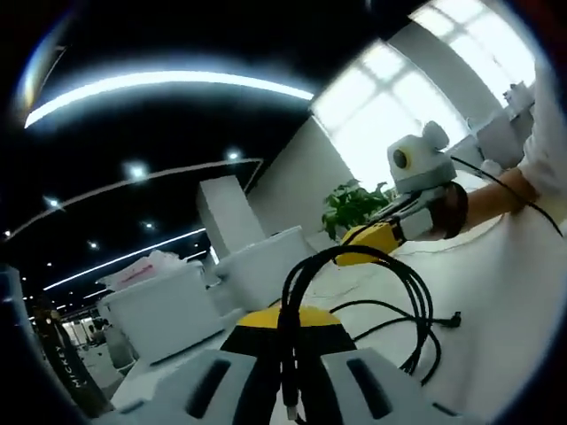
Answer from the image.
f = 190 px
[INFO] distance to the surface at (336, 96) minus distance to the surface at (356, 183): 1473 mm.
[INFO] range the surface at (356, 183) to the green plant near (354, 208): 145 mm.
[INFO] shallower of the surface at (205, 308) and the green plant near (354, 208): The surface at (205, 308).
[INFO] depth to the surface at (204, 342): 501 mm.
